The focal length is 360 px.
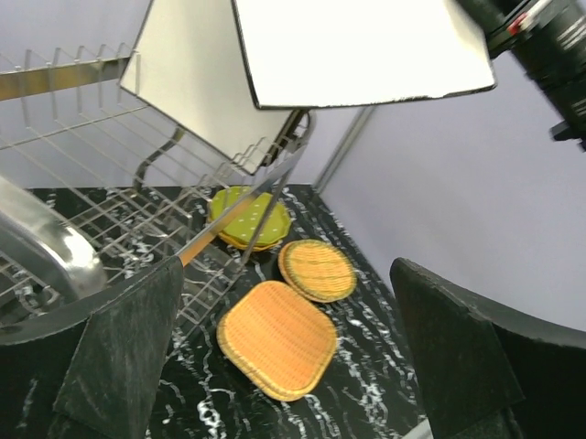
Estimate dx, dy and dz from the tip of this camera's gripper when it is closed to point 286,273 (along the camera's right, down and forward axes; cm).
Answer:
(-1.6, 9.3, 64.9)

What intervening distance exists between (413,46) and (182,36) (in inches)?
10.01

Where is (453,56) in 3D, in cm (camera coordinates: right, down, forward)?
(13.3, -13.9, 29.5)

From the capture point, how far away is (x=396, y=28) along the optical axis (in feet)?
0.933

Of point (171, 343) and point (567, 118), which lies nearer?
point (567, 118)

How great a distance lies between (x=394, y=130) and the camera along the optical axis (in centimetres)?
93.9

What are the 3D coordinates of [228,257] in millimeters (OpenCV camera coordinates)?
(-138, 73, 751)

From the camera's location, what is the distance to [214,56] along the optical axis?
0.393 metres

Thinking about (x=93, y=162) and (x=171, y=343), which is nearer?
(x=171, y=343)

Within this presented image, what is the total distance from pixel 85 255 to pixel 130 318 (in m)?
0.118

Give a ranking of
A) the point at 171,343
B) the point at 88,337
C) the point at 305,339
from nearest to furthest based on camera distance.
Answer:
1. the point at 88,337
2. the point at 171,343
3. the point at 305,339

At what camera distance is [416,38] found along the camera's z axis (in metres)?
0.289

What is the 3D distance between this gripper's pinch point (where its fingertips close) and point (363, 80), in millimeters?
189

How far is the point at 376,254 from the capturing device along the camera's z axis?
100.2cm

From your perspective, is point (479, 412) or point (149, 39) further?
point (149, 39)

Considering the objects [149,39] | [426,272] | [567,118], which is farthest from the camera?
[149,39]

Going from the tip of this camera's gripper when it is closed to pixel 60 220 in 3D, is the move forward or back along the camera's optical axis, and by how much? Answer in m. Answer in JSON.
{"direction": "forward", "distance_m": 0.046}

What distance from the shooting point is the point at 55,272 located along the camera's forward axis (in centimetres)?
18.8

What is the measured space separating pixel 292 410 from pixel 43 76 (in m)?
0.591

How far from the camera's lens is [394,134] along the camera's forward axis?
0.939m

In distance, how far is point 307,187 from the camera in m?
1.138

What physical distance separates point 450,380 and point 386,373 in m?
0.725

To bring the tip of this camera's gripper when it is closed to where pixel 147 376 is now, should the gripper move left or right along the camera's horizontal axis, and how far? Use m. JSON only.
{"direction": "left", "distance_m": 0.044}

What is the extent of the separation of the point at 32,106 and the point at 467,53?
652mm

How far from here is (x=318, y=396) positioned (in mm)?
647

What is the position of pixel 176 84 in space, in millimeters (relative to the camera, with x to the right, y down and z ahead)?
(-137, -161, 411)

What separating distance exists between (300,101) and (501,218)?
2.179ft
